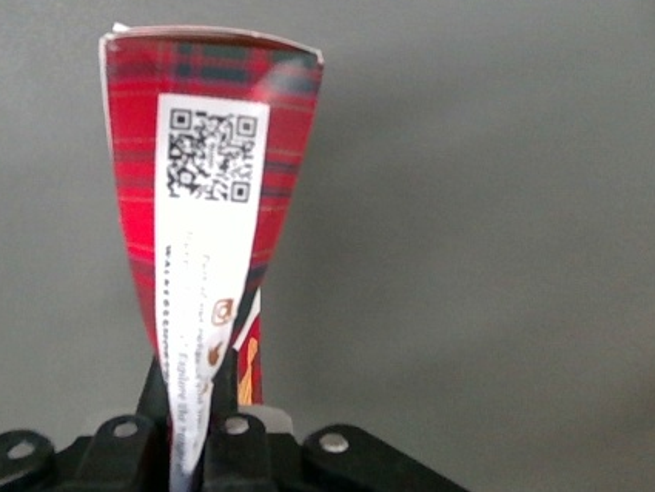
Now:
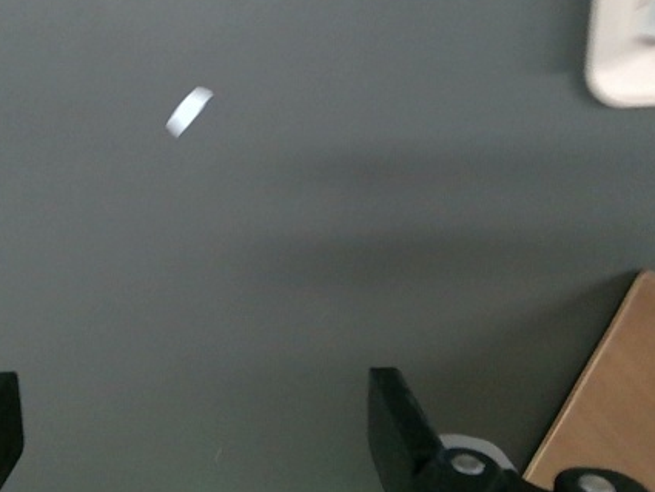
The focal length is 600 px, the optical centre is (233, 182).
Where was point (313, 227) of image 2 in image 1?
[400, 329]
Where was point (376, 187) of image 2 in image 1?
[469, 250]
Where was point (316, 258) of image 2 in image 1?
[414, 367]
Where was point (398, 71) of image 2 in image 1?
[460, 88]
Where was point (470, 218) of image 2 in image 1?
[598, 250]
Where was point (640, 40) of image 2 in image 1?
out of view
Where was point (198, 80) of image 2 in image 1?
hidden
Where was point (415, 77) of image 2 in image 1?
[484, 90]
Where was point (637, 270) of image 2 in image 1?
out of view
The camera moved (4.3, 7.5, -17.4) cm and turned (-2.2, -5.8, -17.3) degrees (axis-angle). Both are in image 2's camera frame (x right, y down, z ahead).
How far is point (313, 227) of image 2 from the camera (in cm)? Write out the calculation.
In image 1: (400, 329)
Lens distortion: small
With the camera's turn undone = (400, 329) rotated by (2.2, 5.8, 17.3) degrees = (415, 362)
Shift in y = 362 - 227 = 135 px
Pixels from centre = 362 - 182 = 180 px
Depth = (focal length × move down - pixels from centre × move ahead) / shift = (600 × 7.5 - 180 × (-17.4)) / 135 = (4500 - (-3132)) / 135 = 7632 / 135 = 56.5 cm
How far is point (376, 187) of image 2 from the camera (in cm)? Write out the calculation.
In image 1: (469, 250)
Lens distortion: small
With the camera's turn undone = (469, 250) rotated by (2.2, 5.8, 17.3) degrees = (510, 308)
Shift in x = 510 - 376 = 134 px
Pixels from centre = 510 - 233 = 277 px
Depth = (focal length × move right - pixels from centre × move ahead) / shift = (600 × 4.3 - 277 × (-17.4)) / 134 = (2580 - (-4819.8)) / 134 = 7399.8 / 134 = 55.2 cm
